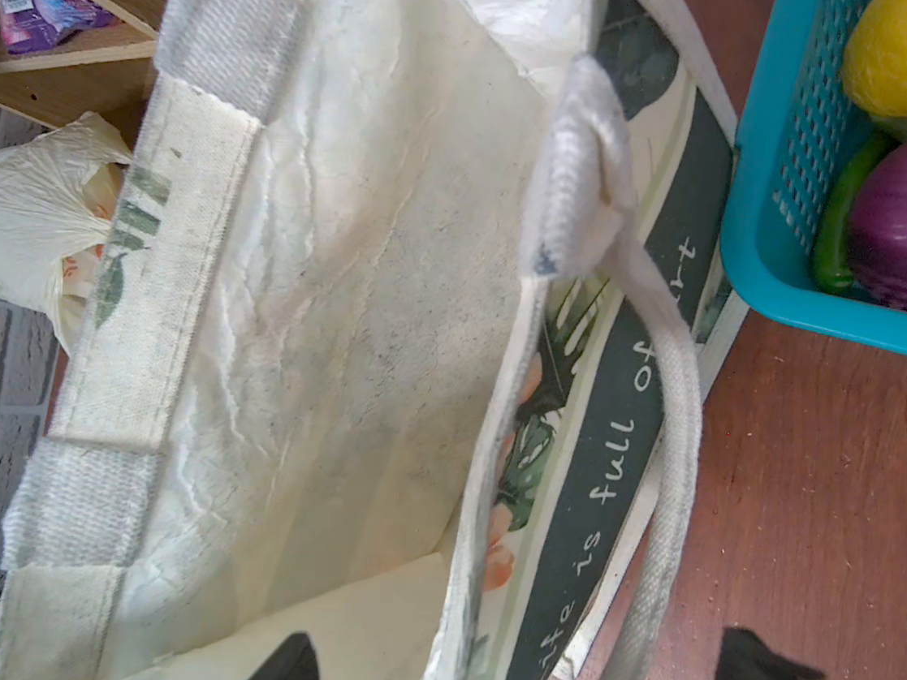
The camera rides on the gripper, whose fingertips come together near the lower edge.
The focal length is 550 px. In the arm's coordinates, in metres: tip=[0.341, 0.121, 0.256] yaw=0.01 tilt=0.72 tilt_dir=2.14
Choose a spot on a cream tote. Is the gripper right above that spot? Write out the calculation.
Cream tote: at (318, 256)
Going straight down, the gripper lands at: (690, 493)
Offset right in the picture ≈ -0.111 m
Offset up in the picture ≈ 0.099 m
Picture right, in the arm's axes = (cos(yaw), sin(yaw)) = (cos(0.01), sin(0.01)) = (1.000, 0.010)
Picture up, in the arm's axes = (-sin(yaw), cos(yaw)) = (-0.010, 1.000)
Move = offset right * picture right + offset up * picture up = -0.111 * (1.000, 0.010) + 0.099 * (-0.010, 1.000) = (-0.112, 0.098) m
Goal = tip + move = (0.341, 0.121) + (-0.112, 0.098) = (0.229, 0.219) m
Length of the move = sqrt((-0.112)^2 + 0.098^2) = 0.149 m
Lined up (within 0.02 m)? 0.149 >= 0.02, so no
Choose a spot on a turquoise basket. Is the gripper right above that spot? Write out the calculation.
Turquoise basket: at (765, 213)
Going straight down, the gripper lands at: (690, 493)
Offset right in the picture ≈ 0.047 m
Offset up in the picture ≈ 0.119 m
Picture right, in the arm's axes = (cos(yaw), sin(yaw)) = (cos(0.01), sin(0.01)) = (1.000, 0.010)
Picture up, in the arm's axes = (-sin(yaw), cos(yaw)) = (-0.010, 1.000)
Move = offset right * picture right + offset up * picture up = 0.047 * (1.000, 0.010) + 0.119 * (-0.010, 1.000) = (0.046, 0.119) m
Goal = tip + move = (0.341, 0.121) + (0.046, 0.119) = (0.387, 0.240) m
Length of the move = sqrt(0.046^2 + 0.119^2) = 0.128 m
Lined up (within 0.02 m)? 0.128 >= 0.02, so no
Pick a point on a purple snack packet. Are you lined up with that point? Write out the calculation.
Purple snack packet: at (40, 2)
Going straight down, the gripper lands at: (690, 493)
Offset right in the picture ≈ -0.317 m
Offset up in the picture ≈ 0.262 m
Picture right, in the arm's axes = (cos(yaw), sin(yaw)) = (cos(0.01), sin(0.01)) = (1.000, 0.010)
Picture up, in the arm's axes = (-sin(yaw), cos(yaw)) = (-0.010, 1.000)
Move = offset right * picture right + offset up * picture up = -0.317 * (1.000, 0.010) + 0.262 * (-0.010, 1.000) = (-0.320, 0.259) m
Goal = tip + move = (0.341, 0.121) + (-0.320, 0.259) = (0.021, 0.380) m
Length of the move = sqrt((-0.320)^2 + 0.259^2) = 0.412 m
Lined up (within 0.02 m)? 0.412 >= 0.02, so no
